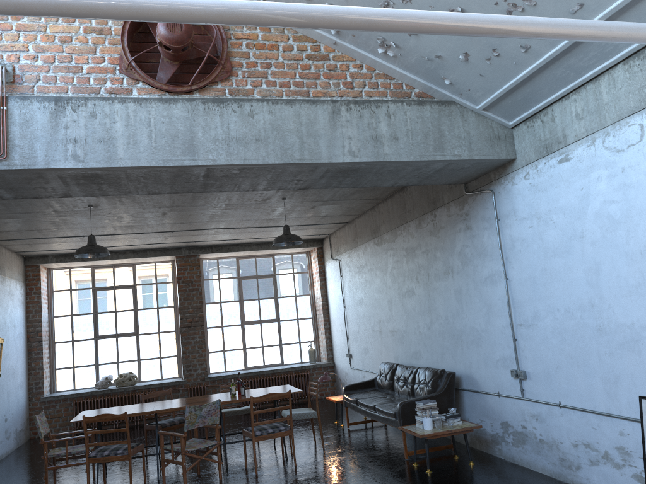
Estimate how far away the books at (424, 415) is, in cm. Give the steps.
Edge pixels: (416, 415), (438, 414)
True size ≈ 27.2 cm
Size in the image = sqrt((438 - 416)^2 + (415 - 414)^2) = 22 px
Focal length ≈ 560 px
Depth = focal length * true size / size in the image = 560 * 27.2 / 22 = 692.4 cm
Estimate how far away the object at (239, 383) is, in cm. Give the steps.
Edge pixels: (239, 373), (238, 396)
True size ≈ 35.4 cm
Size in the image = sqrt((239 - 238)^2 + (396 - 373)^2) = 23 px
Depth = focal length * true size / size in the image = 560 * 35.4 / 23 = 861.9 cm
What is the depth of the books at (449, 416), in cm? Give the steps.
Edge pixels: (441, 416), (460, 415)
True size ≈ 23.9 cm
Size in the image = sqrt((460 - 441)^2 + (416 - 415)^2) = 19 px
Depth = focal length * true size / size in the image = 560 * 23.9 / 19 = 704.4 cm
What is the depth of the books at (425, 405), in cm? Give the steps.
Edge pixels: (416, 405), (436, 402)
True size ≈ 24.9 cm
Size in the image = sqrt((436 - 416)^2 + (405 - 402)^2) = 20 px
Depth = focal length * true size / size in the image = 560 * 24.9 / 20 = 697.2 cm
